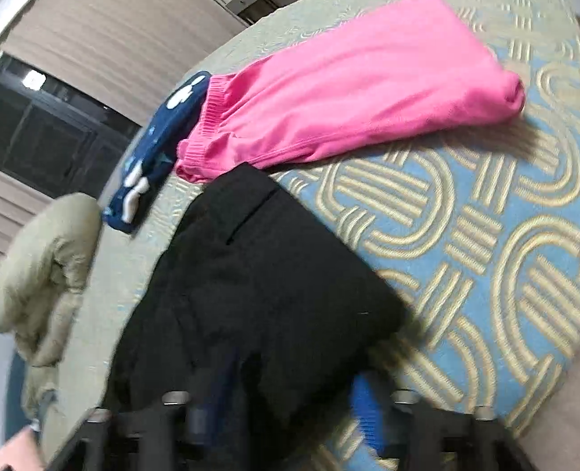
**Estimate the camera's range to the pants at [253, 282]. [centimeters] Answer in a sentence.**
From the lens, the pants at [253, 282] is about 15 centimeters away.

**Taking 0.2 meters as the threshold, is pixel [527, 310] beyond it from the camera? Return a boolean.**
false

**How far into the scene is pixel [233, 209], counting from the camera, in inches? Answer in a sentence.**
Measured from the camera, pixel [233, 209] is 7 inches away.

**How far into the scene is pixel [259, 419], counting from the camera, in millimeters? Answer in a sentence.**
Pixel [259, 419] lies at roughly 107 millimeters from the camera.

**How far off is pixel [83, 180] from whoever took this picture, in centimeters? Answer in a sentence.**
Looking through the camera, pixel [83, 180] is about 159 centimeters away.

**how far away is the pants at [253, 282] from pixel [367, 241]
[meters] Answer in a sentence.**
Pixel [367, 241] and the pants at [253, 282] sit about 0.06 meters from each other.

